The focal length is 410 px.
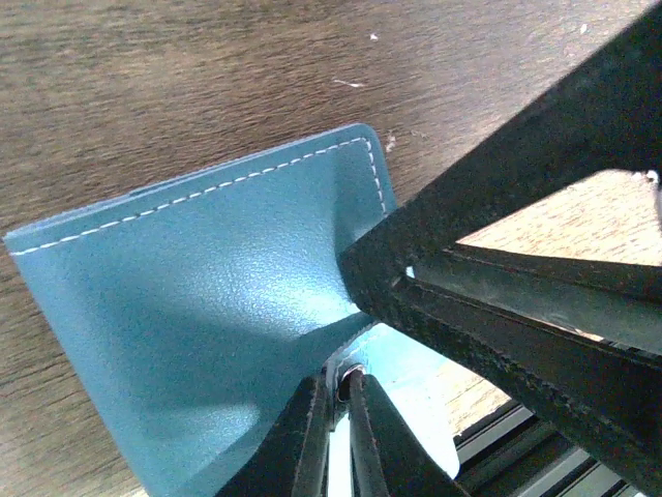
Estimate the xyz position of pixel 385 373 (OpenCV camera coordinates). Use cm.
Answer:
(1.2, 3.0, 10.0)

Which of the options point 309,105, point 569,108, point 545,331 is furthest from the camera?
point 309,105

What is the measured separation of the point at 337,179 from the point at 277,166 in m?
0.014

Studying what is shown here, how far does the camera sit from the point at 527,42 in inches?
4.14

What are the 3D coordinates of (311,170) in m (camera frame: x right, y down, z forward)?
(-0.005, -0.017, 0.086)

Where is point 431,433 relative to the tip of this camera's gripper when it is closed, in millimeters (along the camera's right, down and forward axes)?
(26, 15, 15)

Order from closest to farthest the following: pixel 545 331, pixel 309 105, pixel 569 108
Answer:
pixel 569 108
pixel 545 331
pixel 309 105

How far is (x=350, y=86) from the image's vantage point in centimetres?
8.8

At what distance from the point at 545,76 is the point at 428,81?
39 mm

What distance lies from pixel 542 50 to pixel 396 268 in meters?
0.077

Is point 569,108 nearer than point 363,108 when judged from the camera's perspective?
Yes

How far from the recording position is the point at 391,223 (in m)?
0.078

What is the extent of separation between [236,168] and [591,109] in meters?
0.059

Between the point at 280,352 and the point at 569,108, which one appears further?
the point at 280,352

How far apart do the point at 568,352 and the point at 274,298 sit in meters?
0.054

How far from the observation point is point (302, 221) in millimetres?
85

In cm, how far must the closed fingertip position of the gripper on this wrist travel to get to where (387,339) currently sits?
1.8

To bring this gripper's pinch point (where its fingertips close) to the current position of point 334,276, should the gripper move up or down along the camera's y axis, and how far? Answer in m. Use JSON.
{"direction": "up", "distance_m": 0.029}

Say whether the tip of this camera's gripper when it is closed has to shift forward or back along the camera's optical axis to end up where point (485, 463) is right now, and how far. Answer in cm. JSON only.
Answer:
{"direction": "forward", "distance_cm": 4.2}

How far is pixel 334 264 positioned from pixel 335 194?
0.015 metres

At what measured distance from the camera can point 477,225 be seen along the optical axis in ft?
0.206

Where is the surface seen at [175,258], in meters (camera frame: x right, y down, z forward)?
(-0.030, 0.001, 0.075)

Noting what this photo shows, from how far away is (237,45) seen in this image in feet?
0.254

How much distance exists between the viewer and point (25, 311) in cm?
7.2

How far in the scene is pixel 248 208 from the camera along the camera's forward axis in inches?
3.13

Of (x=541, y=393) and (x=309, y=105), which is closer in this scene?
(x=541, y=393)

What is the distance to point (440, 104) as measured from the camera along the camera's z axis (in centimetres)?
9.9
